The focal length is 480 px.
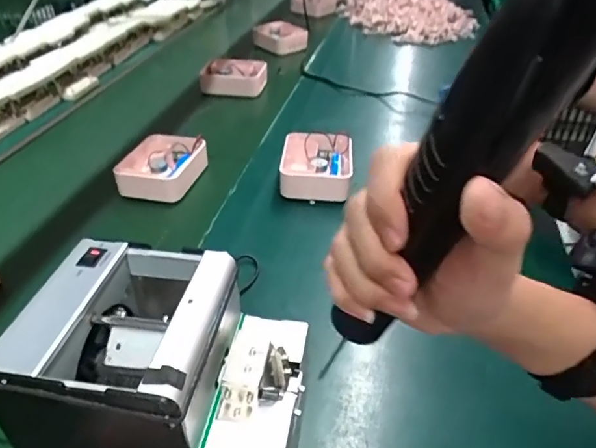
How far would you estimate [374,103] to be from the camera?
3.173ft

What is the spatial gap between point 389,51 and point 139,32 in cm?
67.1

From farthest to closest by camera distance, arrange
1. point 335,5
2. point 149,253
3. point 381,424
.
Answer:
point 335,5
point 381,424
point 149,253

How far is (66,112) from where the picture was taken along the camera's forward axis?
0.973m

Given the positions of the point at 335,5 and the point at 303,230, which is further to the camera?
the point at 335,5

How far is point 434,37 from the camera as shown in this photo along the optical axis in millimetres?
1280

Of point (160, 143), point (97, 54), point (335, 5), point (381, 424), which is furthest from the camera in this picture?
point (335, 5)

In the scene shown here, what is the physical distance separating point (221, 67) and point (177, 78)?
1.789 ft

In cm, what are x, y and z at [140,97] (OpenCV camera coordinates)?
(-48.5, -39.0, 148.3)

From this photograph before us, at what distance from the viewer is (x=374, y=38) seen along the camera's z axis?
4.432ft

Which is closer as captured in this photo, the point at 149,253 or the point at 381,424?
the point at 149,253

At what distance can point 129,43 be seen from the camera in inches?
47.26

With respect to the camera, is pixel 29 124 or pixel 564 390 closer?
pixel 564 390

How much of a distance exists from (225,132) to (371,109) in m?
0.347

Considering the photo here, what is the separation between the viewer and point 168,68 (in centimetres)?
146.7

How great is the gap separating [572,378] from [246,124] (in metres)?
0.889

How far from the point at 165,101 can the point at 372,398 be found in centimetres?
134.3

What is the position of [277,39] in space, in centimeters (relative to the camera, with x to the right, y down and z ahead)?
(-5.1, -46.4, 121.3)

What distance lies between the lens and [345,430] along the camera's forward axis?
1.317 ft

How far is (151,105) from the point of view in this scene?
5.018ft

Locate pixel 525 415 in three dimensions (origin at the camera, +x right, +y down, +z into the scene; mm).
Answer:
(190, 159, 399)

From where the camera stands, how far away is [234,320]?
1.232 feet

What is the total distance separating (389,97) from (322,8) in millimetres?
880
